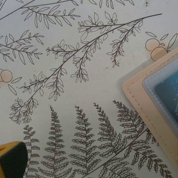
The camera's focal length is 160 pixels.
distance from camera to the tan card holder near (x=149, y=113)? Answer: ~0.096 m
Give me the range from the camera to the surface at (x=105, y=163). Answer: ~0.103 m
Camera distance of the surface at (x=16, y=108)? Answer: ~0.115 m
I'd like the distance from the camera to the surface at (x=172, y=64). Answer: ~0.090 m
Please tell me the depth of the surface at (x=67, y=104) as seen from the camera. Answer: ~0.108 m
The surface at (x=67, y=104) from the tan card holder near (x=149, y=113), distance? Answer: ~0.054 m
what's the real distance the surface at (x=16, y=108) to the surface at (x=46, y=77) Answer: ~0.032 m
